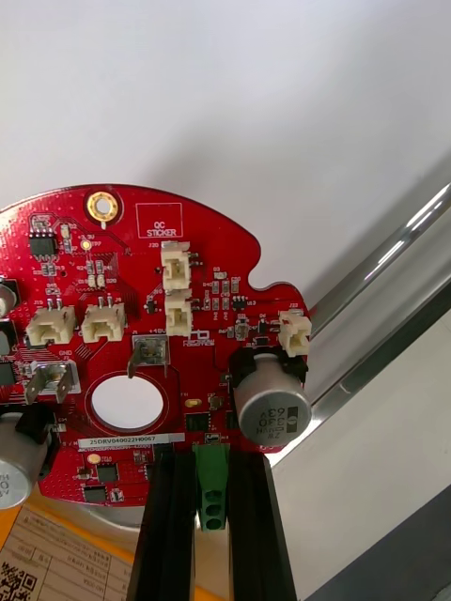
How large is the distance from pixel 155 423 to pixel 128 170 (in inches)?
3.59

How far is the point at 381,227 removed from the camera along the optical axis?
157 millimetres

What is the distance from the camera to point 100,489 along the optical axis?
0.376ft

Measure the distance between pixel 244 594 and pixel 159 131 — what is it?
13.6 centimetres

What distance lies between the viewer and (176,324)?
93 mm

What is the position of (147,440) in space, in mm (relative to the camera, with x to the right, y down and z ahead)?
(-21, 45, 110)

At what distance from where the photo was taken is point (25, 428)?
0.305 feet

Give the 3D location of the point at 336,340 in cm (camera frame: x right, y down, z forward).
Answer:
(5.1, 2.1, 15.7)

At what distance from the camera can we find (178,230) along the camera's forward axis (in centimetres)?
8.9

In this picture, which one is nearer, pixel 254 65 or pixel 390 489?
pixel 254 65

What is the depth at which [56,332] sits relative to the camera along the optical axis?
0.296 feet

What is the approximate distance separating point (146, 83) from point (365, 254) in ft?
0.365

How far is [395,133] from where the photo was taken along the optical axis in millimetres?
144

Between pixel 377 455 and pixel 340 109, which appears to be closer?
pixel 340 109

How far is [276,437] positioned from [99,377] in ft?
0.164

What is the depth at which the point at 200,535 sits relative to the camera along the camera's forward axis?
0.209 meters

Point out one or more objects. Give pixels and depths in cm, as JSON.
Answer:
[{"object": "round red circuit board", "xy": [140, 310], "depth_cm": 9.6}]

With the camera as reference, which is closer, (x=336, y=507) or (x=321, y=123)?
(x=321, y=123)
